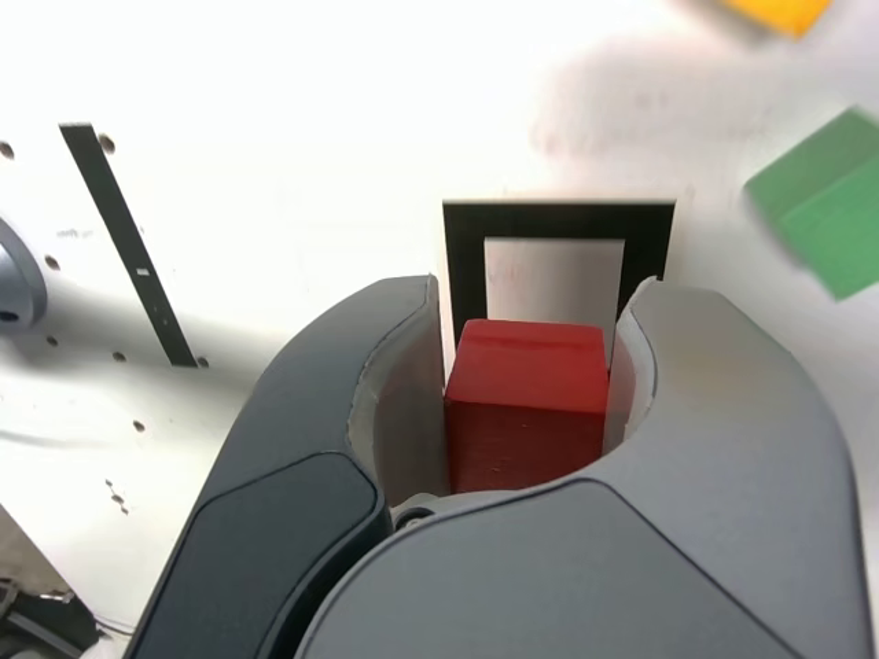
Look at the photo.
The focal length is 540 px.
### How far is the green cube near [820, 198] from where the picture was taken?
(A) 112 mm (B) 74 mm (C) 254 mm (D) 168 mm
D

